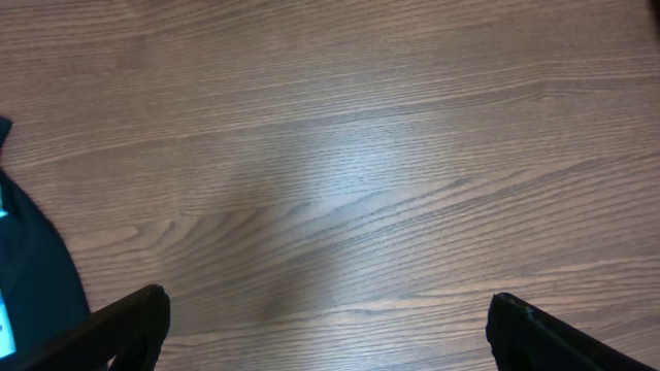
Give me the depth of the point at (326,314). (Unit: cm) Answer in JSON.
=> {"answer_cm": 36.7}
In this picture, how far from the camera is the point at (344,240)? (Unit: cm) Answer in JSON.
=> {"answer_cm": 37.3}
Can you see whether the point at (545,331) or the point at (489,55) is farther from the camera? Answer in JSON.
=> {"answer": "point at (489,55)"}
Estimate the camera's range to the point at (452,315). (Unit: cm) Answer in JSON.
=> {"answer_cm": 37.6}
Along the viewing direction, how far away is the point at (211,82)? (Unit: cm) Answer in JSON.
=> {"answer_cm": 37.2}
Camera-to-point at (180,302) range? (Unit: cm) Answer in JSON.
=> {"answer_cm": 35.7}
I'd like to know the distance between the point at (344,240) and the point at (180,302). (Unit: cm) Answer in JSON.
=> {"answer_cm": 18.8}
